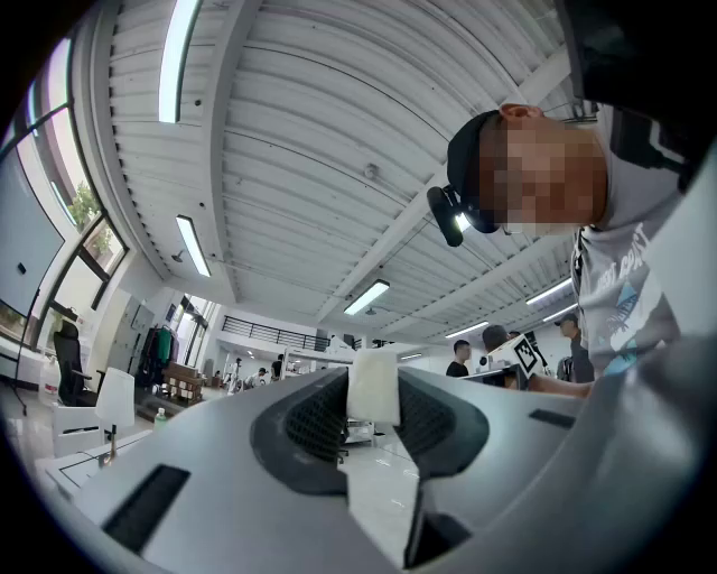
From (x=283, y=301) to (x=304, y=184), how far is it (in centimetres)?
273.9

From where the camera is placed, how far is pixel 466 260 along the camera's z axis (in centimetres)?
229.5

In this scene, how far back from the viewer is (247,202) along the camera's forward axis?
154.2cm

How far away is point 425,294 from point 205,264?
3.676m

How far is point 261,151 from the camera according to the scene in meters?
1.135

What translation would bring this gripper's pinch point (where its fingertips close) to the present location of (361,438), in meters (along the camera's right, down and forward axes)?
(-0.022, 3.115, 2.701)

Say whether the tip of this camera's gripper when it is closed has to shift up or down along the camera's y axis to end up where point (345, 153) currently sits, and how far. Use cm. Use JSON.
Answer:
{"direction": "up", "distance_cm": 117.6}

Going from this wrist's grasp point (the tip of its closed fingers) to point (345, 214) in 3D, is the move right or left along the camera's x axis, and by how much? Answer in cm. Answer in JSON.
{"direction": "left", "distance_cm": 18.4}

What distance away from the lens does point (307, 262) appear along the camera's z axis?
244.8cm

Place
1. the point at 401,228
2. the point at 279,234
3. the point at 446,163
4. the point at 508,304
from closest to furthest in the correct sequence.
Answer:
the point at 446,163 < the point at 401,228 < the point at 279,234 < the point at 508,304

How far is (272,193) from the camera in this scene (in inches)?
58.98

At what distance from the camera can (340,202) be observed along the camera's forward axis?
1618mm

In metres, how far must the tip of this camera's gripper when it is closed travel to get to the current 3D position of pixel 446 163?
1.735

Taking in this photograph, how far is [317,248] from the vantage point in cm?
218.7

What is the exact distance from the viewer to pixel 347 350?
12.416ft

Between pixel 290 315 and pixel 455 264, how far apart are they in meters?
3.679

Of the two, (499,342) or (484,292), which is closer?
(499,342)

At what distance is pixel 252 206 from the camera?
1.600 metres

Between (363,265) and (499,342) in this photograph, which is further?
(363,265)

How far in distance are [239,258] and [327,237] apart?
156.9 cm

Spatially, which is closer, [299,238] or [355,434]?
[299,238]

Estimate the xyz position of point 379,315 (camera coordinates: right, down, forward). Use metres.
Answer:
(0.421, 0.719, 4.081)

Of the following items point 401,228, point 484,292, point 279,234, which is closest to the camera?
point 401,228

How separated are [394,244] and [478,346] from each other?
5.423 m

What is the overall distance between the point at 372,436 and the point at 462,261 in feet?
12.632

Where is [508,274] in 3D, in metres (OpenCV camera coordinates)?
(2.512, -0.208, 2.388)

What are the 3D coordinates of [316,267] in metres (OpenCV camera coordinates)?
(-0.698, -0.289, 2.544)
